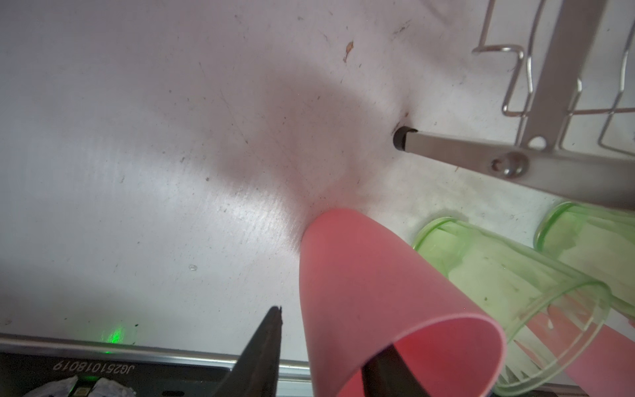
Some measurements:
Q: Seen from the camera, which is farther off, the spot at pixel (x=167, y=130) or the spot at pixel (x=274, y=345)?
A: That would be the spot at pixel (x=167, y=130).
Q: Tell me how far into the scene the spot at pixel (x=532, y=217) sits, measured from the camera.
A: Close to 228 mm.
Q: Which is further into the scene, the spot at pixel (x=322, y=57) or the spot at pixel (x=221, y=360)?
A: The spot at pixel (x=221, y=360) is more distant.
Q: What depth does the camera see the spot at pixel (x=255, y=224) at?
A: I'd say 155 mm.
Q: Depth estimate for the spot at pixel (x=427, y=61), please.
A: Roughly 144 mm.
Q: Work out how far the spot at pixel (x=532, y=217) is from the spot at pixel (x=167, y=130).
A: I get 326 mm.
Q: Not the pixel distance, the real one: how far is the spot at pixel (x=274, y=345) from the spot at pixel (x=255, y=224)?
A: That's roughly 86 mm.
